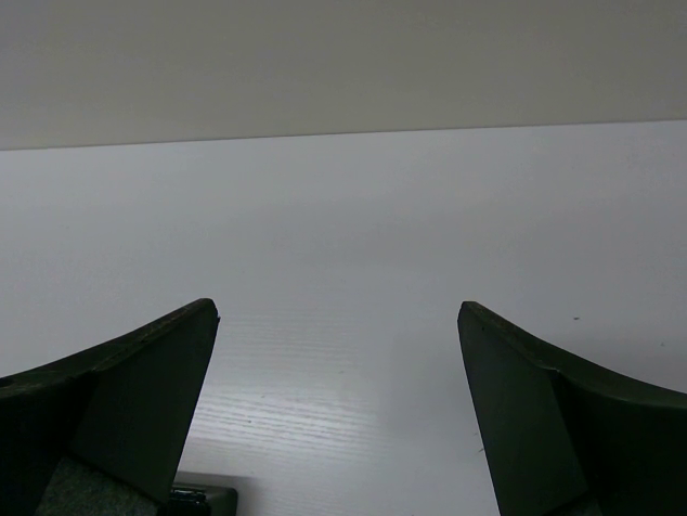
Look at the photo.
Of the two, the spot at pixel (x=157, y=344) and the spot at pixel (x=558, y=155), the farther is the spot at pixel (x=558, y=155).
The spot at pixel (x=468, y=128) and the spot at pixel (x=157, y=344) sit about 38.2 cm from each other.
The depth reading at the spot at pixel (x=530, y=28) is 29.4 cm.
